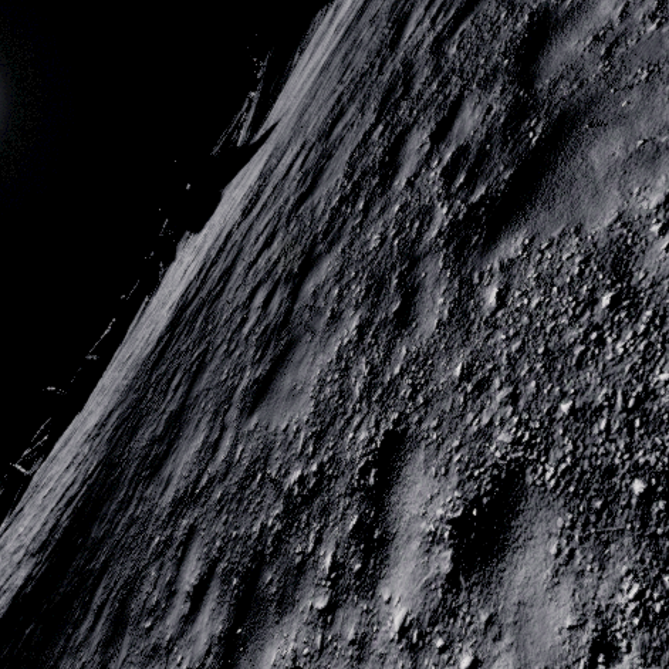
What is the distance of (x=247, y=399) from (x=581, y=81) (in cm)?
541

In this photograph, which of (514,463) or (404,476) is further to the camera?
(404,476)

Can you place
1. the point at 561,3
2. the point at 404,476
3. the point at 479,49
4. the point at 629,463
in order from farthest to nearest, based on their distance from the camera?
the point at 479,49
the point at 561,3
the point at 404,476
the point at 629,463

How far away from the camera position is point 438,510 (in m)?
2.80

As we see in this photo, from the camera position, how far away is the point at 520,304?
286 cm

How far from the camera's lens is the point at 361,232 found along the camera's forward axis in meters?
5.59

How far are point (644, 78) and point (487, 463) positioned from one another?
267 centimetres

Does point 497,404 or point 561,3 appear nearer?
point 497,404

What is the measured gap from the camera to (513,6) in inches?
179

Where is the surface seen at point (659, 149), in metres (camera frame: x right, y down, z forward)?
(1.89, -1.07, 2.37)

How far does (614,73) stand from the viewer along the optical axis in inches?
114

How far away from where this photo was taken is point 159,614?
6.25 m

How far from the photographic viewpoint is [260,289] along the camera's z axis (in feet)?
27.6

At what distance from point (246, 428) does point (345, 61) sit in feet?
32.6

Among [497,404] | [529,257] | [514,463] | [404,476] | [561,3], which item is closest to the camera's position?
[514,463]

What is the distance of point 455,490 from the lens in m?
2.75

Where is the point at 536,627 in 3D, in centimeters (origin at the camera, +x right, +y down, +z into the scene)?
(90, 129, 205)

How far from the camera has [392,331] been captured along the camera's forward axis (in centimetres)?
406

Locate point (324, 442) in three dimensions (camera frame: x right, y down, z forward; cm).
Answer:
(-7, 98, 435)

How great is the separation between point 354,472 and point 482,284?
1.81m

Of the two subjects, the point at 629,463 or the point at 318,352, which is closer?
the point at 629,463

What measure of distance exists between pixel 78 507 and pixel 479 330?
13.9m

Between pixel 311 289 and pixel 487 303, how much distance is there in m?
3.44
